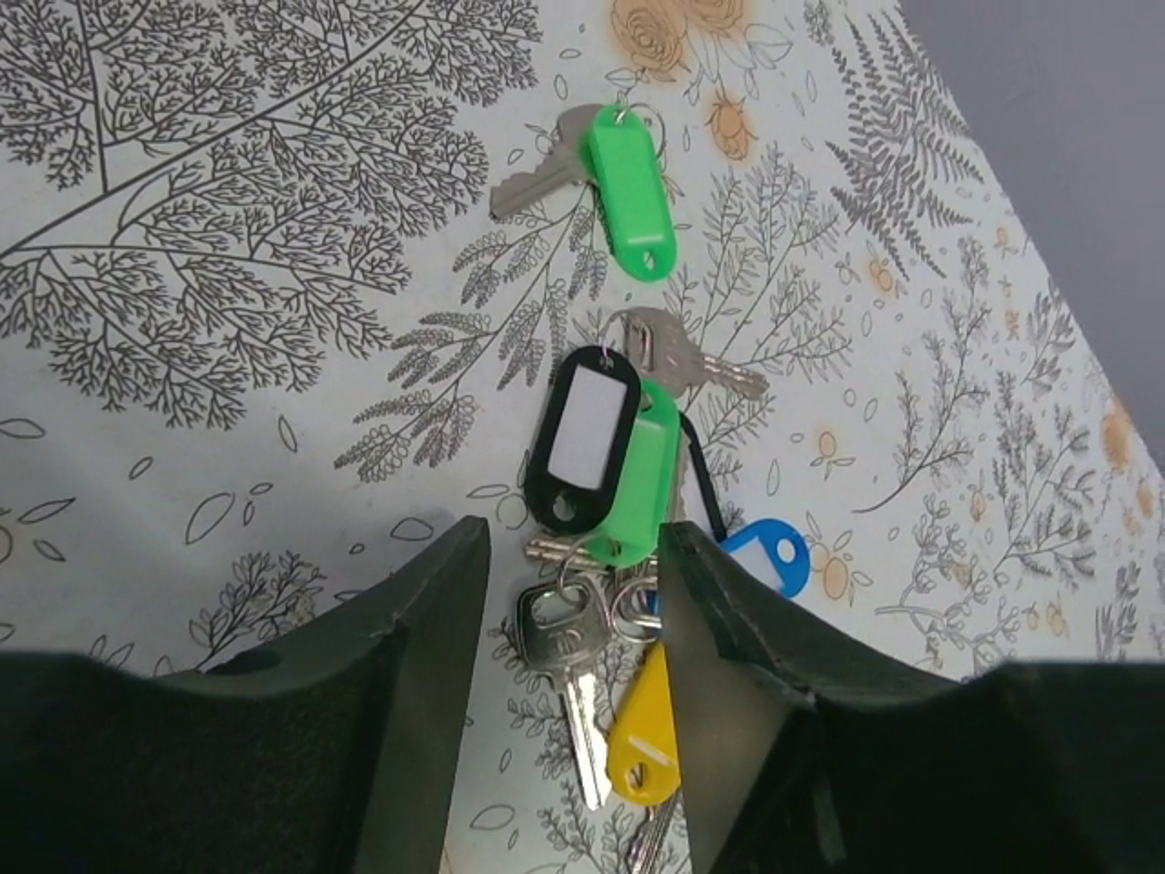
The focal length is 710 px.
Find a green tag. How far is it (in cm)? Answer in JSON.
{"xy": [621, 146], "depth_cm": 19.3}
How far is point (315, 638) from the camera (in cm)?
8.2
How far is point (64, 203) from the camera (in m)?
0.125
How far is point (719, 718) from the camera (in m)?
0.091
